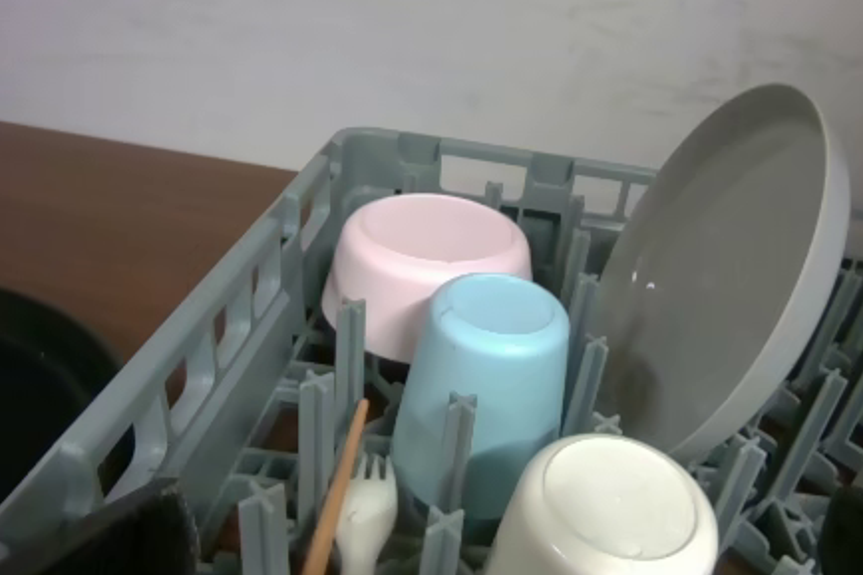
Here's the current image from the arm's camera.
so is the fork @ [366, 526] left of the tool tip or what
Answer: Yep.
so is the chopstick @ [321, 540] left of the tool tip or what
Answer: Yep.
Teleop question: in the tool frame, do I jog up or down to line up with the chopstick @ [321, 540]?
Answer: Down.
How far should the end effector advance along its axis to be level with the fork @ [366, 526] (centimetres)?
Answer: 11.2 cm.
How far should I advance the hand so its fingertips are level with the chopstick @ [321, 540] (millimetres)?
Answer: 99 mm.
